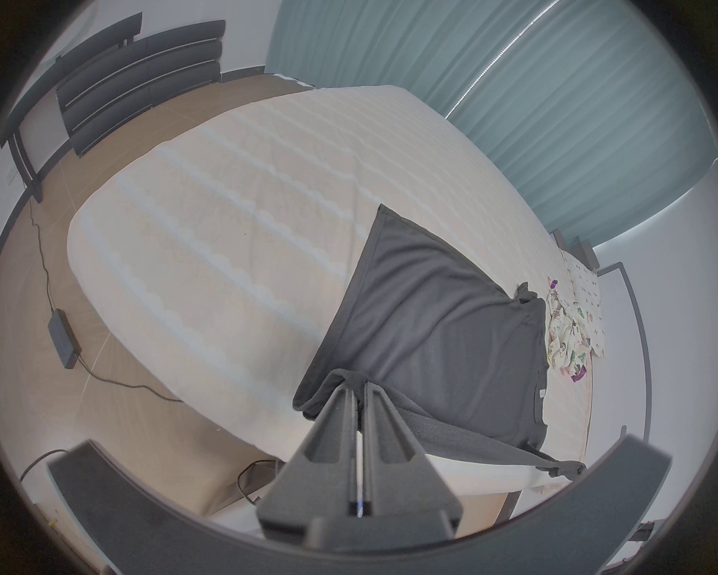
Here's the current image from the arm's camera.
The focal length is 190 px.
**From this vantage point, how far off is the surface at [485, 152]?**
I'd say 110.5 cm.

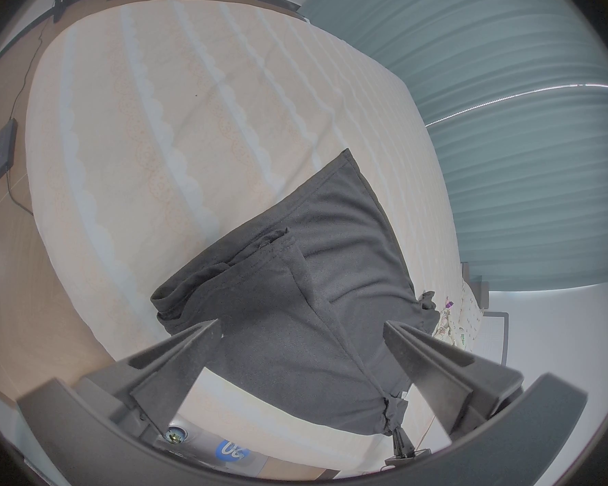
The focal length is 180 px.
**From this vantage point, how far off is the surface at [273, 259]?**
I'd say 16.2 cm.

